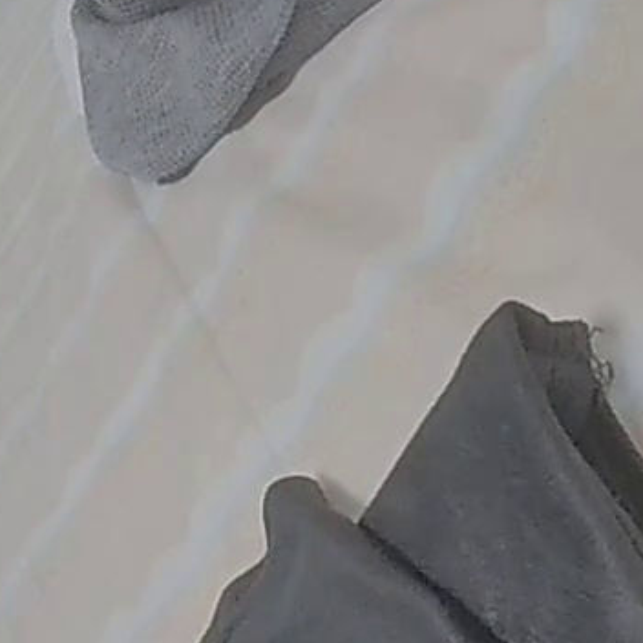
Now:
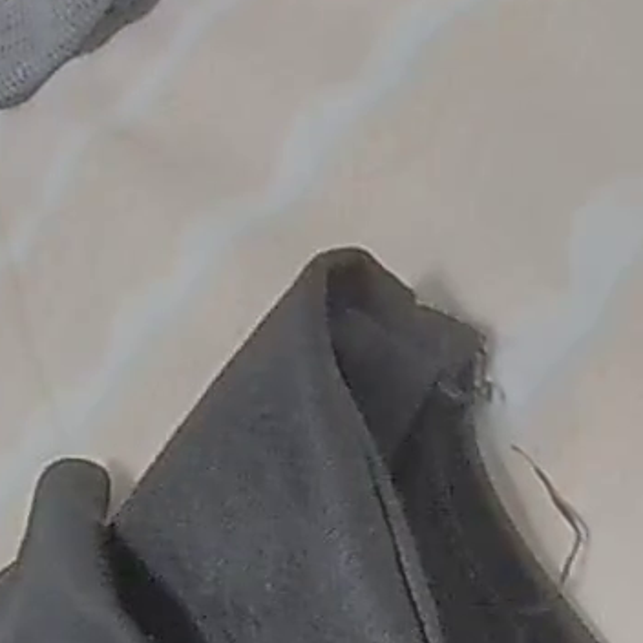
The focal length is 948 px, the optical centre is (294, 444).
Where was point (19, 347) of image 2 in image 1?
[222, 386]
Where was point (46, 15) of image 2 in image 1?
[197, 101]
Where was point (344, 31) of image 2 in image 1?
[465, 96]
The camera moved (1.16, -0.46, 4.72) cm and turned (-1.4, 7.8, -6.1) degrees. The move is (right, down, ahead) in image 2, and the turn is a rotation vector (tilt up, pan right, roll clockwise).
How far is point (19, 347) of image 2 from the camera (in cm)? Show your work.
In image 1: (222, 386)
Lens distortion: too large to triangulate
Depth ≈ 23.5 cm
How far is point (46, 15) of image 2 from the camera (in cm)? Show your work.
In image 1: (197, 101)
Lens distortion: too large to triangulate
Depth ≈ 27.1 cm
